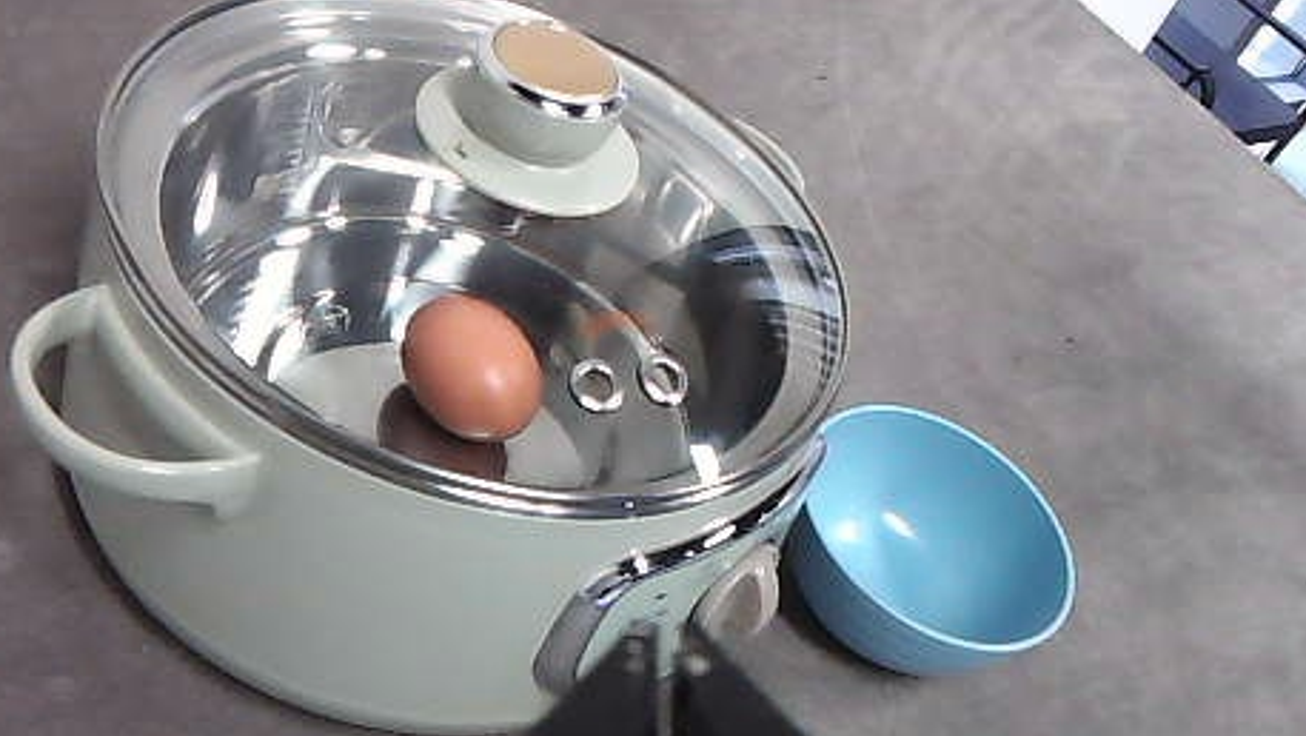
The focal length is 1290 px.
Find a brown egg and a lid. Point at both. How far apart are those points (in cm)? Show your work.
Brown egg: pixel (469, 360), depth ≈ 43.8 cm
Lid: pixel (332, 158), depth ≈ 46.3 cm
Offset in the image plane ≈ 9.0 cm
Depth offset = 46.3 − 43.8 = 2.5 cm
Total distance = √(offset in the image plane² + depth offset²) = √(9.0² + 2.5²) = 9.3 cm
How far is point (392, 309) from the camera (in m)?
0.500
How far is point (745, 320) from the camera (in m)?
0.477
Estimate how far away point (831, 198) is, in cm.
74.7
